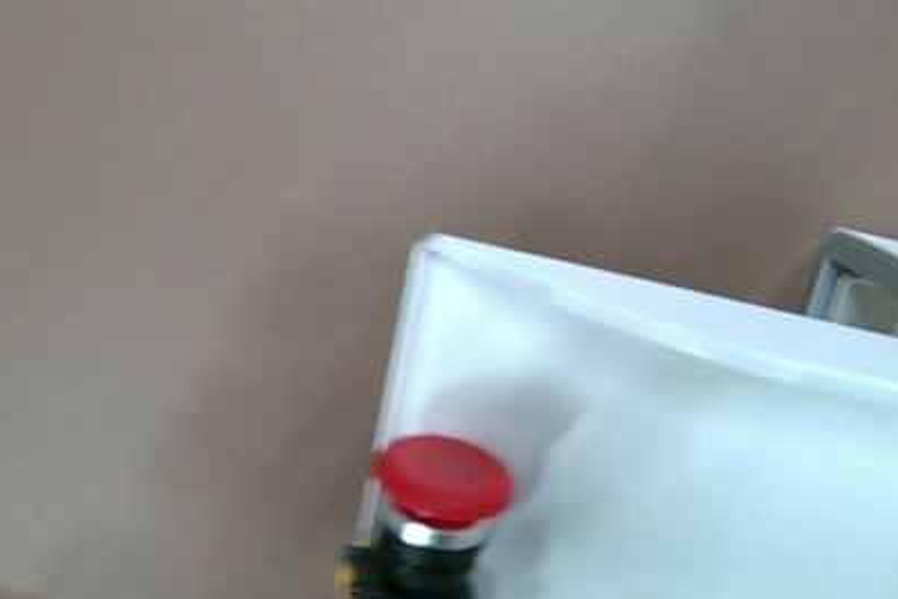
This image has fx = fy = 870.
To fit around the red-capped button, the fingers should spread 4 cm.
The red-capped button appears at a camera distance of 24 cm.
